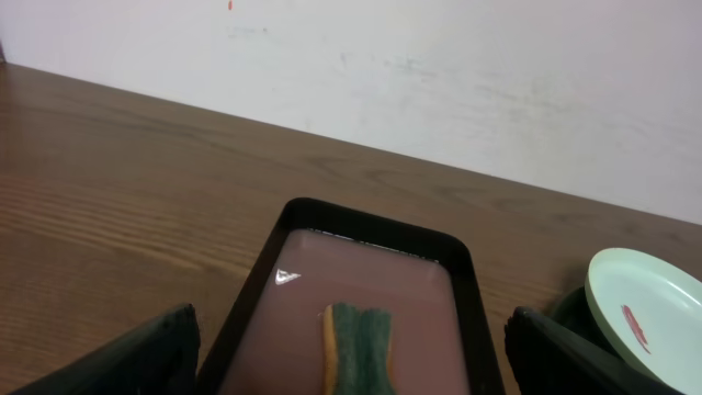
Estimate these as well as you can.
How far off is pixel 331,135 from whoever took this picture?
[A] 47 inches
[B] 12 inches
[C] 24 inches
C
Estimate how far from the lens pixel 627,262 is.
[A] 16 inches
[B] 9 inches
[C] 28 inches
A
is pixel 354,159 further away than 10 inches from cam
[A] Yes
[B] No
A
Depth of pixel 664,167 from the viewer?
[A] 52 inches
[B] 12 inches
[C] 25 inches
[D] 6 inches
C
